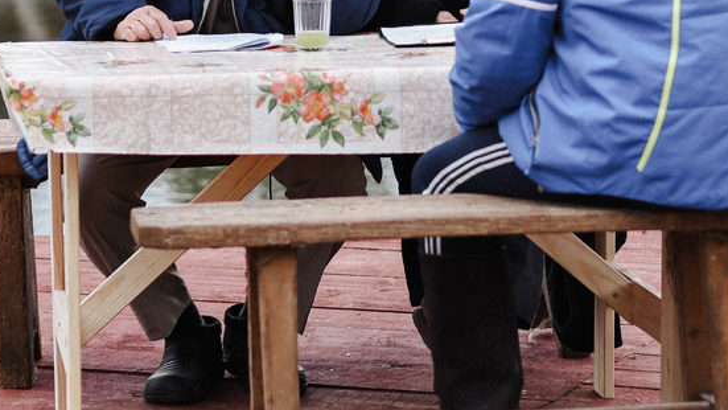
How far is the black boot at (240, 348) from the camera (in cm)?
422.3
